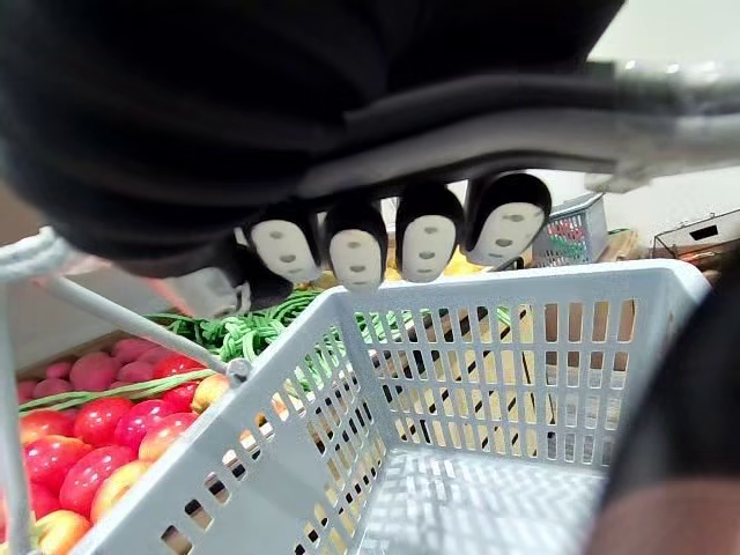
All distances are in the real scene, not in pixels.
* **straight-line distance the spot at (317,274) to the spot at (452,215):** 3.9 cm
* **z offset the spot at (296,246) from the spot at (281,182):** 2.1 cm
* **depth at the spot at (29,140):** 4.9 cm
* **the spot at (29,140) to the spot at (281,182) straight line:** 3.6 cm
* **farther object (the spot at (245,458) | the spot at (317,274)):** the spot at (245,458)
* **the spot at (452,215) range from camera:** 7.8 cm
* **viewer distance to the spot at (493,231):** 8.3 cm
